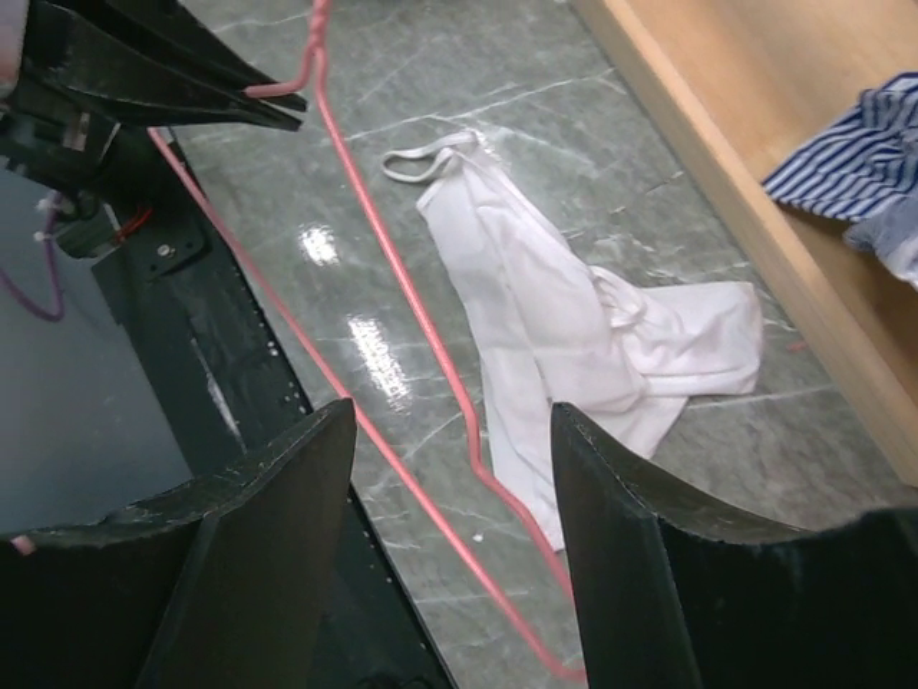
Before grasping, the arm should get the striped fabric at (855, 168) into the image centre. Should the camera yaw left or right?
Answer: right
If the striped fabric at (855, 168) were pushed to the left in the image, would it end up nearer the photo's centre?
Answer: yes
